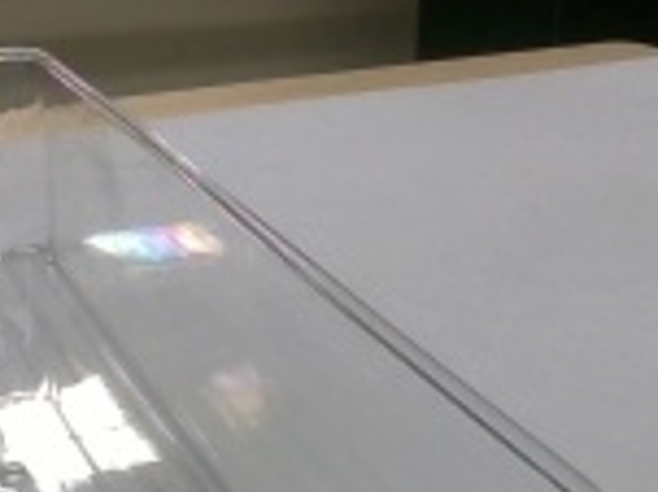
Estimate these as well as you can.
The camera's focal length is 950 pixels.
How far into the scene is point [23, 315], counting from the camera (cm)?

about 29.8 cm

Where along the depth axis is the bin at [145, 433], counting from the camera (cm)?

about 25.2 cm

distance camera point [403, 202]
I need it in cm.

about 41.1 cm

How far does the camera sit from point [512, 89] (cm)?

about 56.9 cm

